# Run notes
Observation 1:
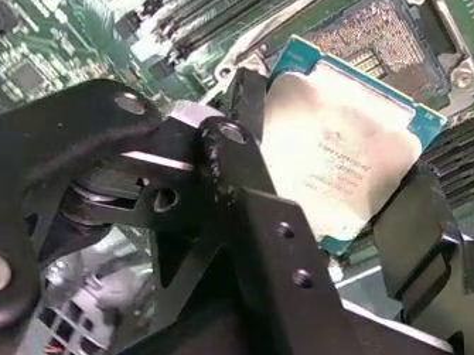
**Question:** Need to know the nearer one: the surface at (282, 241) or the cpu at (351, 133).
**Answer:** surface at (282, 241)

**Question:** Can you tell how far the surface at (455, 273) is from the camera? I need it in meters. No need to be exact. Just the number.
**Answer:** 0.11

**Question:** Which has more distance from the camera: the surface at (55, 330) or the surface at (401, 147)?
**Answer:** surface at (55, 330)

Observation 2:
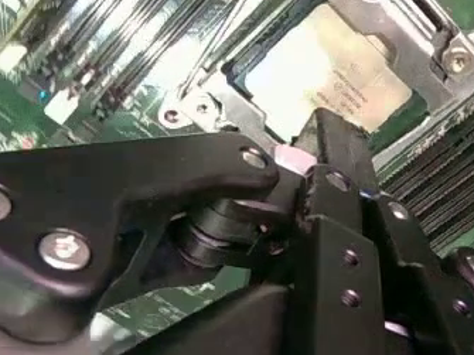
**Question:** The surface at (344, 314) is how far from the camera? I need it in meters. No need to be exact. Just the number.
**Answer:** 0.08

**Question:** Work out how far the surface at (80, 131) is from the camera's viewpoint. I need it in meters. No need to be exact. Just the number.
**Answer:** 0.21

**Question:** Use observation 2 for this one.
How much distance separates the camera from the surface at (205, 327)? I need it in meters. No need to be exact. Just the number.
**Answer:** 0.08

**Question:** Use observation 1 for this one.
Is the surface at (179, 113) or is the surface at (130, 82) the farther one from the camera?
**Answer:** surface at (130, 82)

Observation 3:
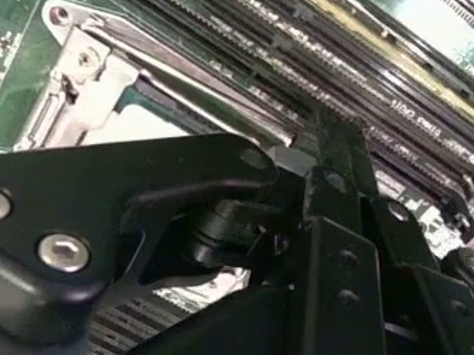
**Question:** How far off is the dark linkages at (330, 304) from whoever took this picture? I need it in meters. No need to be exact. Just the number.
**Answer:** 0.08

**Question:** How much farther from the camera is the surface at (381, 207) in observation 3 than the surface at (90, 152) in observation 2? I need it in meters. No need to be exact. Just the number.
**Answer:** 0.03

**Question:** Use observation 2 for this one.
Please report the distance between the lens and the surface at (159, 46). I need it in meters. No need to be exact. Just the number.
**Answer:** 0.19

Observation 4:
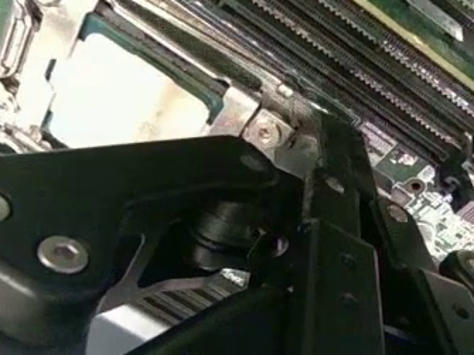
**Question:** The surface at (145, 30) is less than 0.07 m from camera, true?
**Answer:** no

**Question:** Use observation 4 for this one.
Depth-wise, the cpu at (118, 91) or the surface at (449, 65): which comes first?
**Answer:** surface at (449, 65)

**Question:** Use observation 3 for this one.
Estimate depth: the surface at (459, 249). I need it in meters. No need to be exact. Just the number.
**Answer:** 0.12

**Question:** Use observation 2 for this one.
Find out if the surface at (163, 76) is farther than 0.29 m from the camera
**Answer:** no

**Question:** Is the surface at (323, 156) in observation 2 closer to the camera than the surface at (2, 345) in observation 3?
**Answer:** no

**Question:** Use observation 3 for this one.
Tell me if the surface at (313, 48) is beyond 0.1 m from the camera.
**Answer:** yes

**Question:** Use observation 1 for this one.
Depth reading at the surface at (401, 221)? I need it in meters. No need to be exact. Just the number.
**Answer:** 0.14

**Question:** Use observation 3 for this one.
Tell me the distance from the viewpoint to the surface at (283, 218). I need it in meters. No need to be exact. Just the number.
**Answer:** 0.11

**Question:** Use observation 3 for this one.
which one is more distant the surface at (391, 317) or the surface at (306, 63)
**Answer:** surface at (306, 63)

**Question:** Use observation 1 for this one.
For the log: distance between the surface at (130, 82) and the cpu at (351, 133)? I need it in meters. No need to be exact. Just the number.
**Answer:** 0.13

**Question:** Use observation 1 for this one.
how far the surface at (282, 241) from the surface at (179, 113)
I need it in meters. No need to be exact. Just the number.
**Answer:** 0.05

